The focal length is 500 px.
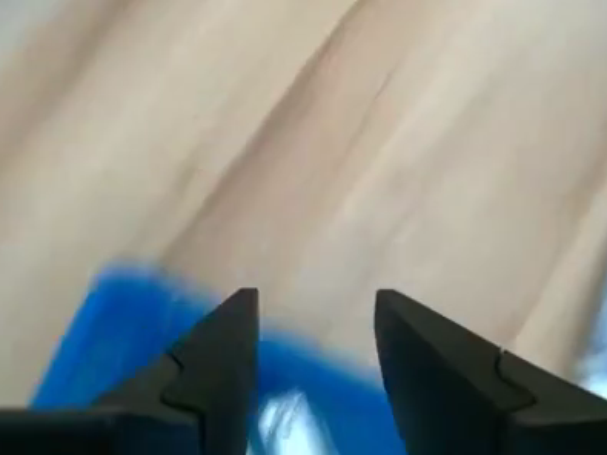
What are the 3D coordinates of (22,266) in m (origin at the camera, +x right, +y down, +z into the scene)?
(-0.101, 0.014, 0.171)

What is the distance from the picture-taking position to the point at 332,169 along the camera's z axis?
204 millimetres

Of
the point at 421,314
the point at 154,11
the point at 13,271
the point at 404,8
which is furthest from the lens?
the point at 404,8

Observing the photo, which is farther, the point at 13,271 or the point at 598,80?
the point at 598,80

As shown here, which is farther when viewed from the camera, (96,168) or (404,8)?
(404,8)

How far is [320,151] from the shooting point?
20.3 cm

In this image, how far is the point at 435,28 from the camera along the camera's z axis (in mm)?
223

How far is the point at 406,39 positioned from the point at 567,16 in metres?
0.085

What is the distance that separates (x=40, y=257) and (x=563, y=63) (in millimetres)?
241

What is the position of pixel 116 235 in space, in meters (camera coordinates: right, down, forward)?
(-0.070, 0.003, 0.180)

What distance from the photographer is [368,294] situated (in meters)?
0.201

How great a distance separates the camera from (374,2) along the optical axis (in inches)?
8.57

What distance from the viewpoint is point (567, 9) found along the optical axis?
0.242 metres

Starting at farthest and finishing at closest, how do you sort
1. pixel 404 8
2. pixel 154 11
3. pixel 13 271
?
pixel 404 8 → pixel 154 11 → pixel 13 271

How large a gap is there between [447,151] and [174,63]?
0.119 metres

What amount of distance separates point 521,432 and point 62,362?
161mm

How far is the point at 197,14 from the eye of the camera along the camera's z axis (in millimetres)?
198

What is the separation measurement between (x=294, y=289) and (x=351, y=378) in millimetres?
41

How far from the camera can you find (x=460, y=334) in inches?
3.25

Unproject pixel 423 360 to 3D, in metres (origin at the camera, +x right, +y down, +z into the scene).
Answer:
(0.019, 0.021, 0.080)

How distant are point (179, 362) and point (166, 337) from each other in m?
0.116

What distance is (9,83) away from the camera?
0.177 m

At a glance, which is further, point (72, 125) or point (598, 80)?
point (598, 80)
